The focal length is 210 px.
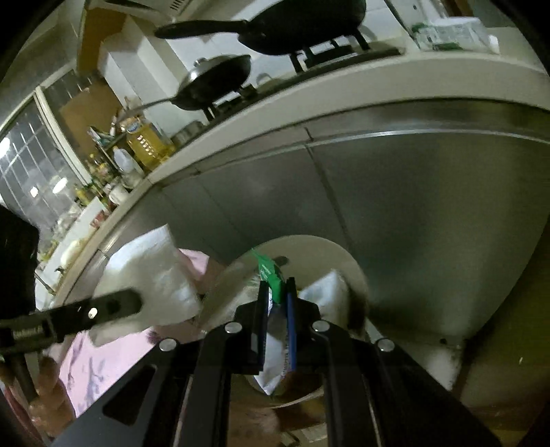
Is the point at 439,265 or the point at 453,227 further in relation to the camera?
the point at 439,265

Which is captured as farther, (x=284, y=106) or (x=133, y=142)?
(x=133, y=142)

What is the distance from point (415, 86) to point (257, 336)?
0.24 meters

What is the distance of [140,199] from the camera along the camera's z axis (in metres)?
0.75

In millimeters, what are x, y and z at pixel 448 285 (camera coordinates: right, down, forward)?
(329, 96, 297)

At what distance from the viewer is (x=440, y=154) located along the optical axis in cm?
18.0

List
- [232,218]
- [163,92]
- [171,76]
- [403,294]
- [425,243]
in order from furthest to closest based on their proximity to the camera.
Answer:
[163,92], [171,76], [232,218], [403,294], [425,243]

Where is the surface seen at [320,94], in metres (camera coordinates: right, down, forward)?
(0.052, -0.164, 0.203)

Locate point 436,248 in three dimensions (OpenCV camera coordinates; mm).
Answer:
(260, 21, 273)

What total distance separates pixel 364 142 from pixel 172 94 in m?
1.20

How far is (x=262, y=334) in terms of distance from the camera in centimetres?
7.9

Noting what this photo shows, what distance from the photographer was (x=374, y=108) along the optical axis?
192 mm

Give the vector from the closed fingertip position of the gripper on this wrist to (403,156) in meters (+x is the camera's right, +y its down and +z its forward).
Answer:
(0.156, -0.134, 0.086)

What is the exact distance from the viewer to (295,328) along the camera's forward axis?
81mm

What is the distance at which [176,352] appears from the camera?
63 mm

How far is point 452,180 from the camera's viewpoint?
0.19 meters

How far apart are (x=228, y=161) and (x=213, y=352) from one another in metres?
0.42

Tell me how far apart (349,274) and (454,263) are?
0.24 meters

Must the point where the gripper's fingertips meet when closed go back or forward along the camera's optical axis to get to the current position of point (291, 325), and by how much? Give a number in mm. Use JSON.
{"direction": "back", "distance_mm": 46}

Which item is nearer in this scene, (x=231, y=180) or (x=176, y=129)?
(x=231, y=180)

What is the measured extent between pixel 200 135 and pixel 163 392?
0.57 metres

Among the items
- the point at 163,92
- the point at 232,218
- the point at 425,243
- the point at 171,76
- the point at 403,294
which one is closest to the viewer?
the point at 425,243

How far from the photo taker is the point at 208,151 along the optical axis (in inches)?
16.26

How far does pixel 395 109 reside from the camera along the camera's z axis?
17.8 centimetres

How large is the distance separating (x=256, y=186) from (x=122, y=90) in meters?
1.23

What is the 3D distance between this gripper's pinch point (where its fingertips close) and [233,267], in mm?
182

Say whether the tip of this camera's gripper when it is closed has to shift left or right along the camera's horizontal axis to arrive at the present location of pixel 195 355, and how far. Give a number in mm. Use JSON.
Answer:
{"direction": "left", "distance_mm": 33}
